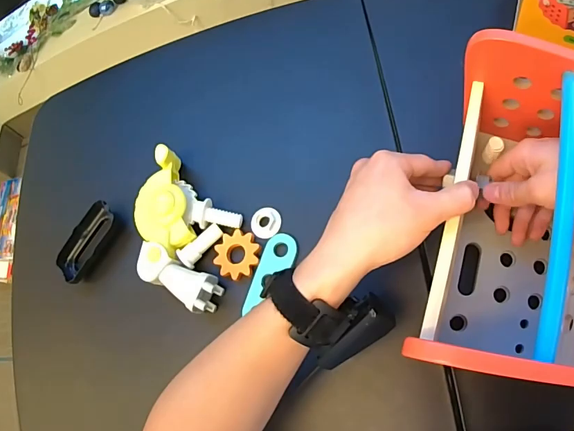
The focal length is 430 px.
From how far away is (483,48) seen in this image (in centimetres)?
30.0

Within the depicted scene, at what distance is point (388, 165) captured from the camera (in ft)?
1.007

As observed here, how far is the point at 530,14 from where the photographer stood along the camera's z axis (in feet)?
1.280

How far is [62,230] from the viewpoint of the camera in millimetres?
583

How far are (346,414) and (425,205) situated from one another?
227 mm

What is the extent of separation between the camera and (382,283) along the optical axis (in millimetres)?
401

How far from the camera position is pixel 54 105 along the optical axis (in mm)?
696

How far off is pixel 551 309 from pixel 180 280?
353 millimetres

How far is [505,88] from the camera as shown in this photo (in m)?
0.327

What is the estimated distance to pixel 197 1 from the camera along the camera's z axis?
1258 millimetres

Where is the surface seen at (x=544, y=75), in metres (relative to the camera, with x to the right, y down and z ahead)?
(0.206, -0.117, 0.288)

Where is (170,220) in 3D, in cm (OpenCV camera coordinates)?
(-13.2, 0.6, 46.8)

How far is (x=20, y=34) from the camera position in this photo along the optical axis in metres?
1.479

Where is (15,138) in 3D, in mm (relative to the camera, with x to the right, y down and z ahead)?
(-1426, -372, 1845)
